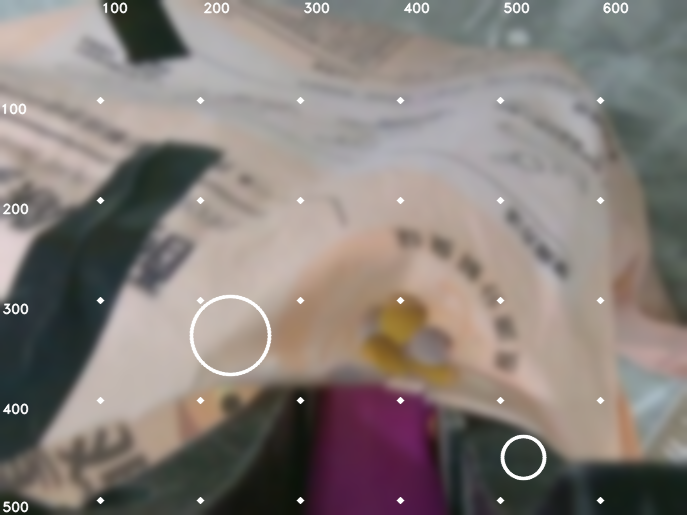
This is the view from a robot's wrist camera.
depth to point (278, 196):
13.1 cm.
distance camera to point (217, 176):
13.7 cm.
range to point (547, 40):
25.5 cm.
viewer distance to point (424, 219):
12.1 cm.
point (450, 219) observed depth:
12.2 cm.
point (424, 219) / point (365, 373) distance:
2.9 cm.
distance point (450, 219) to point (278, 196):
3.2 cm.
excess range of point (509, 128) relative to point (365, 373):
4.1 cm.
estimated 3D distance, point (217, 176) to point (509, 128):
6.5 cm.
